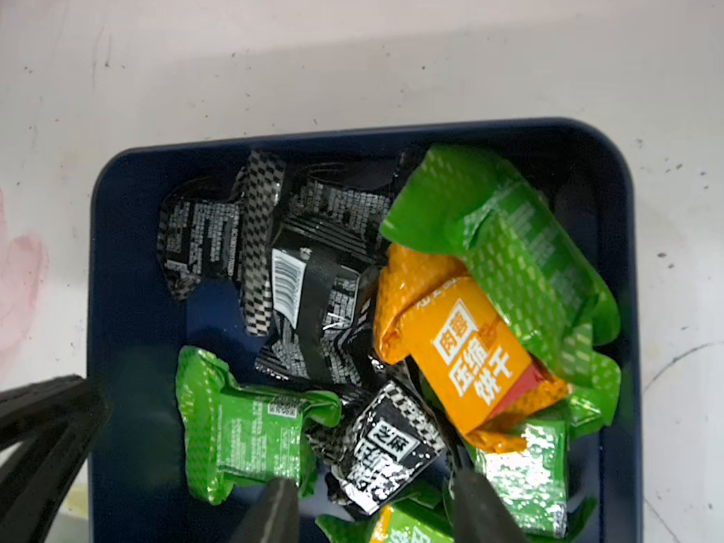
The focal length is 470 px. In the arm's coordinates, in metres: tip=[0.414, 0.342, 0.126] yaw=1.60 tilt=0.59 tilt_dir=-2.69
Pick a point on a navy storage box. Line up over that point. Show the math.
Navy storage box: at (158, 534)
Spot straight below the gripper: (431, 400)
Offset right in the picture ≈ -0.122 m
Offset up in the picture ≈ -0.064 m
Picture right, in the arm's axes = (cos(yaw), sin(yaw)) = (cos(1.60), sin(1.60)) = (-0.029, 1.000)
Picture up, in the arm's axes = (-sin(yaw), cos(yaw)) = (-1.000, -0.029)
Move = offset right * picture right + offset up * picture up = -0.122 * (-0.029, 1.000) + (-0.064) * (-1.000, -0.029) = (0.068, -0.120) m
Target = tip + move = (0.414, 0.342) + (0.068, -0.120) = (0.482, 0.222) m
Distance to move = sqrt(0.068^2 + (-0.120)^2) = 0.138 m
Lined up to begin with (within 0.02 m)? 0.138 >= 0.02, so no
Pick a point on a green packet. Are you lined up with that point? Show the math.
Green packet: at (246, 445)
Spot straight below the gripper: (431, 400)
Offset right in the picture ≈ -0.079 m
Offset up in the picture ≈ -0.024 m
Picture right, in the arm's axes = (cos(yaw), sin(yaw)) = (cos(1.60), sin(1.60)) = (-0.029, 1.000)
Picture up, in the arm's axes = (-sin(yaw), cos(yaw)) = (-1.000, -0.029)
Move = offset right * picture right + offset up * picture up = -0.079 * (-0.029, 1.000) + (-0.024) * (-1.000, -0.029) = (0.026, -0.078) m
Target = tip + move = (0.414, 0.342) + (0.026, -0.078) = (0.440, 0.264) m
Distance to move = sqrt(0.026^2 + (-0.078)^2) = 0.082 m
Lined up (within 0.02 m)? 0.082 >= 0.02, so no
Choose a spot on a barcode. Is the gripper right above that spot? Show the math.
Barcode: at (287, 267)
Spot straight below the gripper: (431, 400)
Offset right in the picture ≈ -0.049 m
Offset up in the picture ≈ 0.045 m
Picture right, in the arm's axes = (cos(yaw), sin(yaw)) = (cos(1.60), sin(1.60)) = (-0.029, 1.000)
Picture up, in the arm's axes = (-sin(yaw), cos(yaw)) = (-1.000, -0.029)
Move = offset right * picture right + offset up * picture up = -0.049 * (-0.029, 1.000) + 0.045 * (-1.000, -0.029) = (-0.044, -0.050) m
Target = tip + move = (0.414, 0.342) + (-0.044, -0.050) = (0.370, 0.292) m
Distance to move = sqrt((-0.044)^2 + (-0.050)^2) = 0.067 m
Lined up (within 0.02 m)? 0.067 >= 0.02, so no
